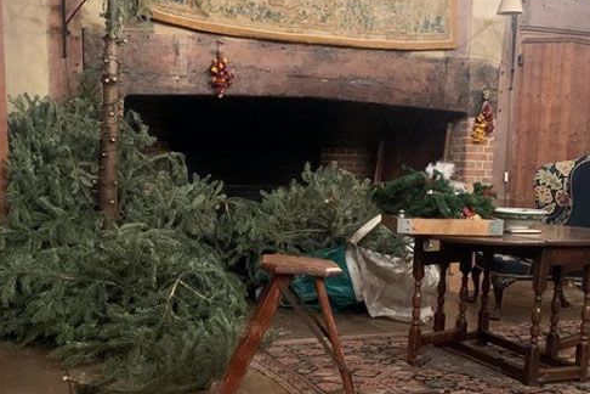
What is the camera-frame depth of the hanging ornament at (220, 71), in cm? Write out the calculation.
Opposite edges: (218, 44), (221, 98)
Actual size across the view ≈ 39.7 cm
Size in the image = √((221 − 218)² + (98 − 44)²) = 54 px
Focal length ≈ 710 px
Distance from the camera = focal length × actual size ÷ size in the image = 710 × 39.7 ÷ 54 = 522.0 cm
